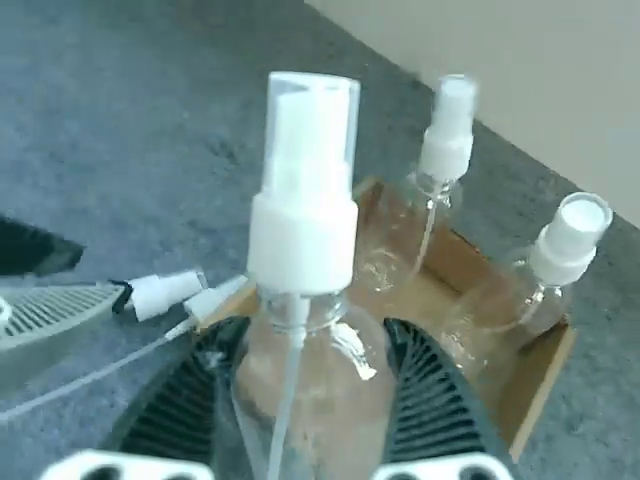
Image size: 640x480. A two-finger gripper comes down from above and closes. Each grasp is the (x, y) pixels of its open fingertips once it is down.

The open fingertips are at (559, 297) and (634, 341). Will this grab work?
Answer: No

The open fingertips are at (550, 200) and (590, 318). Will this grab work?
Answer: Yes

